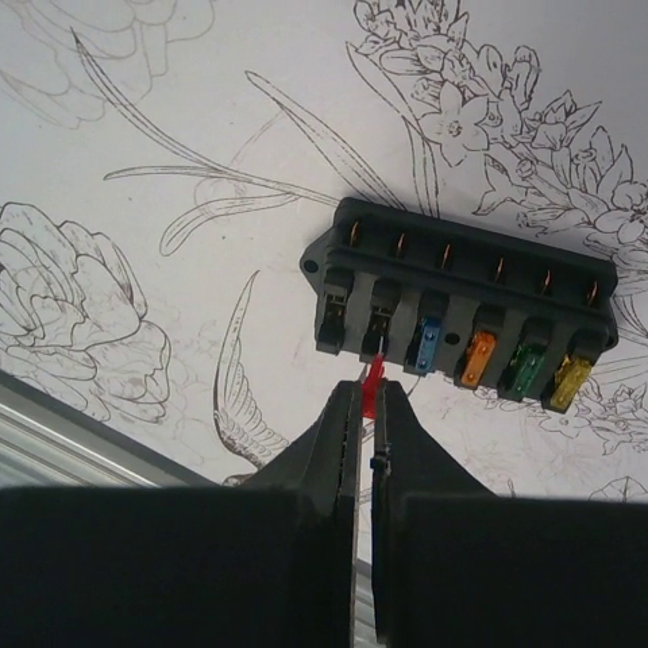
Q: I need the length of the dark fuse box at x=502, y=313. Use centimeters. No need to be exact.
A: I'd put the dark fuse box at x=502, y=313 at 11 cm.
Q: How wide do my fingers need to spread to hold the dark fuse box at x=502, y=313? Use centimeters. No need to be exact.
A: I'd put it at 5 cm.
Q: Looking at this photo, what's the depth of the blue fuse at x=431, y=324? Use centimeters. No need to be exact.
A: 16 cm, roughly.
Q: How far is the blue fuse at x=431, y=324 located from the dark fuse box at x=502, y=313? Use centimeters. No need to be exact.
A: They're about 2 cm apart.
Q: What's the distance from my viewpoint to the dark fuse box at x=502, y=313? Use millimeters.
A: It's about 161 mm away.
